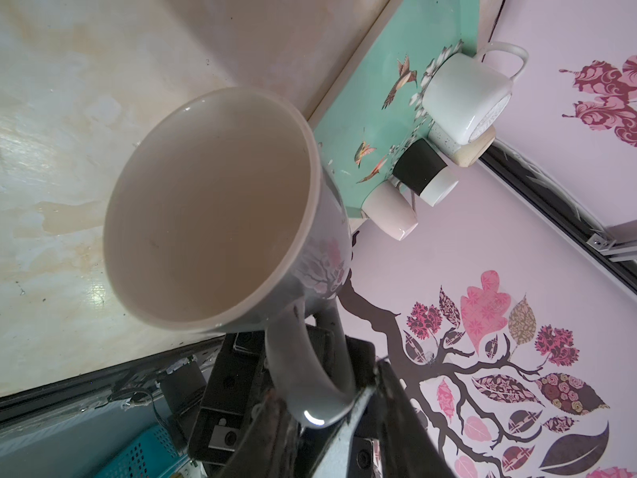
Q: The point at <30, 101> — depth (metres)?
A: 0.13 metres.
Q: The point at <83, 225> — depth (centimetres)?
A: 20 centimetres.
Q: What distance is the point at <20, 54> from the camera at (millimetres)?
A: 120 millimetres.
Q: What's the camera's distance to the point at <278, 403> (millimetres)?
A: 78 millimetres.
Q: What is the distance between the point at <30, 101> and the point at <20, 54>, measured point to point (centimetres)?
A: 2 centimetres.
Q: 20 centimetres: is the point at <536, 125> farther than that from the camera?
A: Yes.
